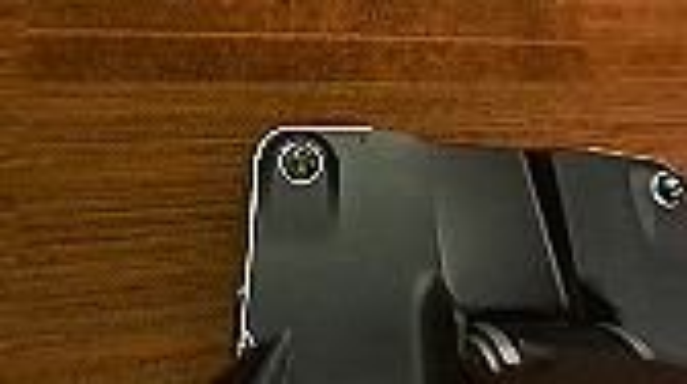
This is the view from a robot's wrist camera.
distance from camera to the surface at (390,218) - 46 centimetres.
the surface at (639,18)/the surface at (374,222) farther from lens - The surface at (639,18).
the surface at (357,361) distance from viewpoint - 40 centimetres.
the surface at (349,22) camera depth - 82 centimetres.
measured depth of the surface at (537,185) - 55 centimetres.
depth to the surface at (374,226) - 45 centimetres.
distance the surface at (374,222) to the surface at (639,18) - 109 centimetres.
